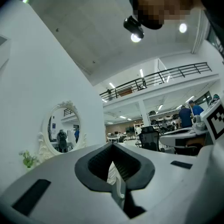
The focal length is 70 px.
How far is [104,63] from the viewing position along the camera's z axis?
413.4 centimetres

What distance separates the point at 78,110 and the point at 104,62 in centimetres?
470.4

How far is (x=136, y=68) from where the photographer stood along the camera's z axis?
4.181 meters

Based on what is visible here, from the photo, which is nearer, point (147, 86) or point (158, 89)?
point (158, 89)

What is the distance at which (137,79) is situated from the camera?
11.414ft

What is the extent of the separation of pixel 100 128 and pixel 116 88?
3099 millimetres

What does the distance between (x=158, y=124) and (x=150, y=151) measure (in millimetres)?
3158

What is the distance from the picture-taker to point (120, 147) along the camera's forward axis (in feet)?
0.285

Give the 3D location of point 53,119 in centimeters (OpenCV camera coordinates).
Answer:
(-65.5, 9.2, 58.6)

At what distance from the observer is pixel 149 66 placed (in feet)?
13.067

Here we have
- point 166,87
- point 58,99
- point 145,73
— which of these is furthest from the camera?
point 145,73

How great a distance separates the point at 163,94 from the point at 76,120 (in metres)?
3.523

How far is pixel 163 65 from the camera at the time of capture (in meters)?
3.040

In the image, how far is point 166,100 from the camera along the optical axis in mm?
3539

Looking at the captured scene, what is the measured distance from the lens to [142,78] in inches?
136.63

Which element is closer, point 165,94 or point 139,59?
point 165,94

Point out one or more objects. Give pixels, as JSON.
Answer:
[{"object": "mirror", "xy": [64, 134]}]

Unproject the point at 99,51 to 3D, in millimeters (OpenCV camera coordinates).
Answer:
(-796, -3869, 3278)
